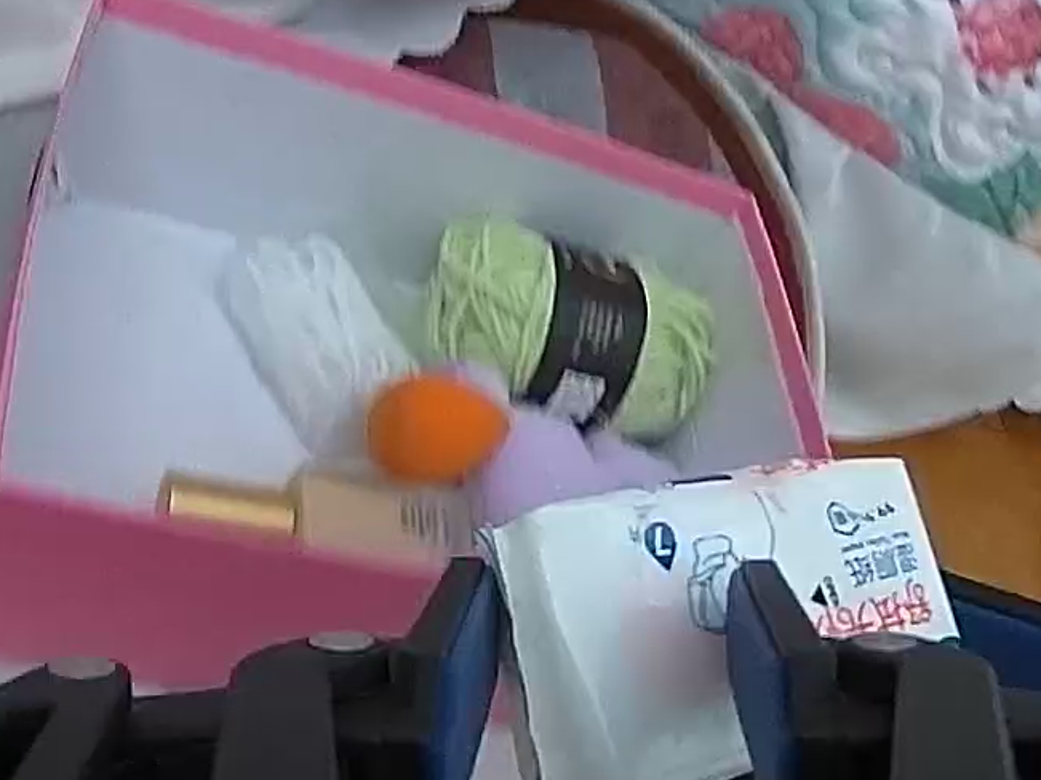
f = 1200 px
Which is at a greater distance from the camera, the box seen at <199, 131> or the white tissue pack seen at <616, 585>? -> The box.
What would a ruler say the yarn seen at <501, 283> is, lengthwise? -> 117 millimeters.
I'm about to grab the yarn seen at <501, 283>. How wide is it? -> 64 millimeters.
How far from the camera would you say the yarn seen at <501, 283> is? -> 454 millimeters.
